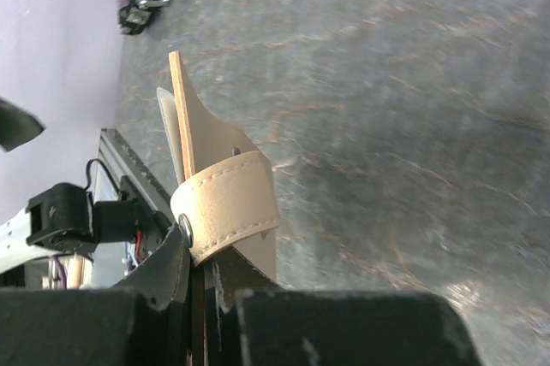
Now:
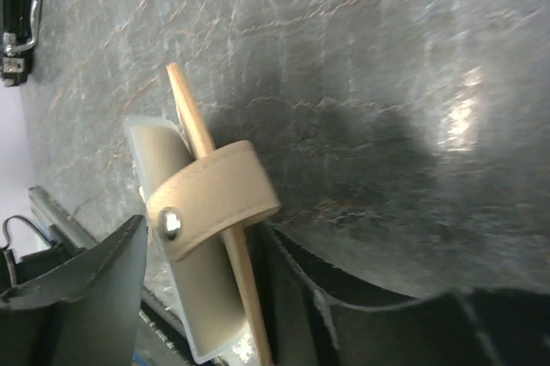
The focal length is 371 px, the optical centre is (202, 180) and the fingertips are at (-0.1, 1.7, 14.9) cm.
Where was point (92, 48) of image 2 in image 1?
[254, 40]
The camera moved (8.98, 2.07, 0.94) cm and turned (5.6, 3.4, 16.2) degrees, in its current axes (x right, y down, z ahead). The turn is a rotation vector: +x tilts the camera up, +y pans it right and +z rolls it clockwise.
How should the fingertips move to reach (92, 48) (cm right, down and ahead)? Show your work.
Same point in image 1: (254, 40)
Lens distortion: small
Corrected for the turn = (254, 40) rotated by (-5.6, -3.4, -16.2) degrees = (196, 75)
Shift in x = 196 − 92 = 104 px
Pixels from centre = 196 − 202 = -6 px
Depth = (focal length × move right − pixels from centre × move ahead) ÷ shift = (371 × 8.98 − (-6) × 0.94) ÷ 104 = (3331.58 − (-5.64)) ÷ 104 = 3337.22 ÷ 104 = 32.1 cm
Right of the camera = (x − centre x) × depth ÷ focal length = (92 − 202) × 32.1 ÷ 371 = -9.5 cm
Down from the camera = (y − centre y) × depth ÷ focal length = (48 − 180) × 32.1 ÷ 371 = -11.4 cm
From the fingertips = (right, down, depth) − fingertips = (-9.5, -11.4, 32.1) − (-0.1, 1.7, 14.9) = (-9.4, -13.1, 17.2) cm
If I closed now, would that point be between the fingertips? no
